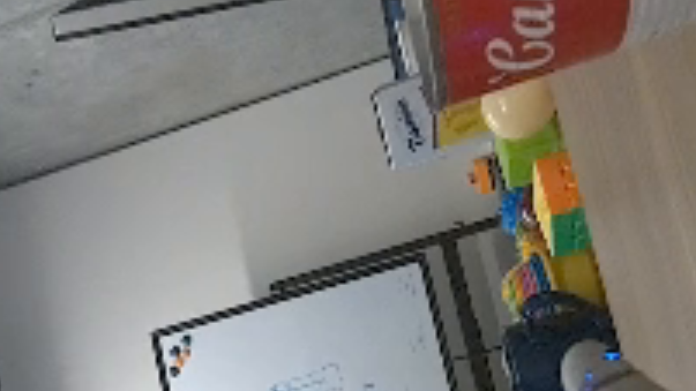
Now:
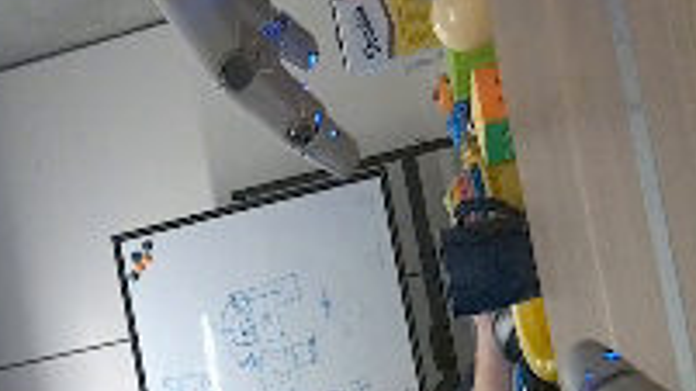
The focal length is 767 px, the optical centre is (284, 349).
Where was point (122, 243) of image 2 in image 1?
[161, 339]
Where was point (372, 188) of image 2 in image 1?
[411, 275]
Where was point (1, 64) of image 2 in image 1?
[42, 169]
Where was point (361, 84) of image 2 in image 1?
[403, 176]
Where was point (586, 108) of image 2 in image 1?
out of view
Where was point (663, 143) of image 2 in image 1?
out of view
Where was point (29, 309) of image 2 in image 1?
out of view
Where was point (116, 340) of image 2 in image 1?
out of view
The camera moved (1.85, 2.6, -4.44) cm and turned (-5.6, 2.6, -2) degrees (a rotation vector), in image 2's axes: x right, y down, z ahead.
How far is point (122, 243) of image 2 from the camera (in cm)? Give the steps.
Match in image 1: (161, 339)
Lens distortion: small, but non-square pixels can throw off triangulation
Depth ~ 215.2 cm
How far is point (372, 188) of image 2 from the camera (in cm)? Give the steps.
Match in image 1: (411, 275)
Lens distortion: small, but non-square pixels can throw off triangulation
Depth ~ 202.6 cm
